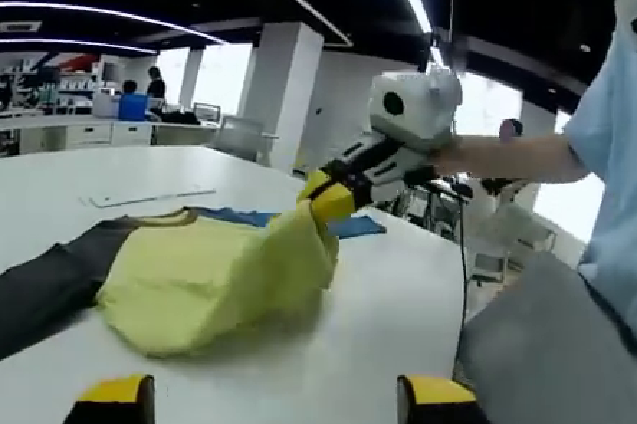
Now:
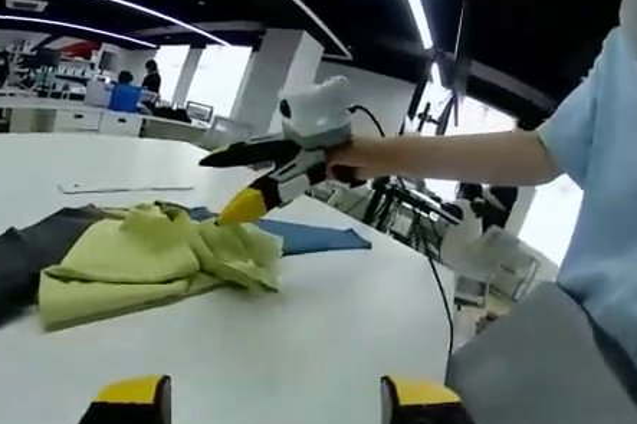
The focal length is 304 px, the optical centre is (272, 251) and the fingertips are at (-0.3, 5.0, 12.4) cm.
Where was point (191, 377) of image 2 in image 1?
[226, 377]
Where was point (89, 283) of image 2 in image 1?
[137, 289]
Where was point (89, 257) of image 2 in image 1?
[133, 265]
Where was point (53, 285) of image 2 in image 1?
[107, 291]
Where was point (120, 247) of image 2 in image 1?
[159, 253]
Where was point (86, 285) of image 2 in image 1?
[135, 290]
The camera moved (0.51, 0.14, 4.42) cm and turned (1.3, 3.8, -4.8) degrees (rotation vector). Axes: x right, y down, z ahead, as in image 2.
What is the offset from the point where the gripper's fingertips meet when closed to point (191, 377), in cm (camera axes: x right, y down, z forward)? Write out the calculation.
Match in image 1: (226, 377)
Lens distortion: too large to triangulate
Estimated depth ≈ 20.1 cm
Right of the camera ≈ -5.9 cm
Down from the camera ≈ 9.1 cm
From the fingertips = (right, down, depth) - fingertips = (-5.9, 9.1, 20.1) - (-0.3, 5.0, 12.4) = (-5.6, 4.1, 7.7) cm
Between the fingers? no
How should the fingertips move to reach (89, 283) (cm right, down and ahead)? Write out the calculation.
Match in image 1: (137, 289)
Lens distortion: too large to triangulate
Estimated depth ≈ 22.9 cm
Right of the camera ≈ -16.0 cm
Down from the camera ≈ 2.8 cm
From the fingertips = (right, down, depth) - fingertips = (-16.0, 2.8, 22.9) - (-0.3, 5.0, 12.4) = (-15.7, -2.2, 10.5) cm
Between the fingers? no
